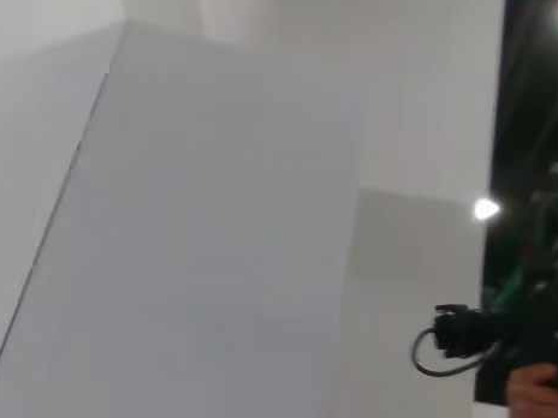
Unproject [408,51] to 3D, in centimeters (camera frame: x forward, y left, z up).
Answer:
(237.3, -41.3, 50.8)

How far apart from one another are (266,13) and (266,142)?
1358mm

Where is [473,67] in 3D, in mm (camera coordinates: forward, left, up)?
(2338, -609, 445)

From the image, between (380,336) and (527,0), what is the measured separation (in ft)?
8.507

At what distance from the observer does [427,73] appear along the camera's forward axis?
7.652 ft

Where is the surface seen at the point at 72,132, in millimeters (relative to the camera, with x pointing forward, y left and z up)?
(985, 279, 103)

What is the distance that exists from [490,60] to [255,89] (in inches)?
58.54

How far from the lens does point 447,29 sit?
240.7 centimetres

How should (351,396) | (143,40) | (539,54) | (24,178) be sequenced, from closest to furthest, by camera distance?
(24,178) < (143,40) < (351,396) < (539,54)

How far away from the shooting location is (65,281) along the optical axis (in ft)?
3.063

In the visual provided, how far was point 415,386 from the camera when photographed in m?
1.893

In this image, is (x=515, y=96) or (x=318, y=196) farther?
(x=515, y=96)

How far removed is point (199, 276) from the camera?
0.947 metres

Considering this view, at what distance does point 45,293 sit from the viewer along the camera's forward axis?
0.925 metres

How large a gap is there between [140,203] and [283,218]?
7.66 inches

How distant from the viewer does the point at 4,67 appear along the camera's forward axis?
0.793m

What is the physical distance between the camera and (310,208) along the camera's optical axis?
3.271ft

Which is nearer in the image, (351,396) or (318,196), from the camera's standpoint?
(318,196)

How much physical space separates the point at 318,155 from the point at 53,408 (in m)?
0.479

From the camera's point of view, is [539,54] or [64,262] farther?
[539,54]

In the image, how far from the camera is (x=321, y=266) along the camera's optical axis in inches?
37.95

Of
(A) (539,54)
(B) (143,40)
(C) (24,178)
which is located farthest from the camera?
(A) (539,54)

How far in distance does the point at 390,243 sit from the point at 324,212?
1.110 metres
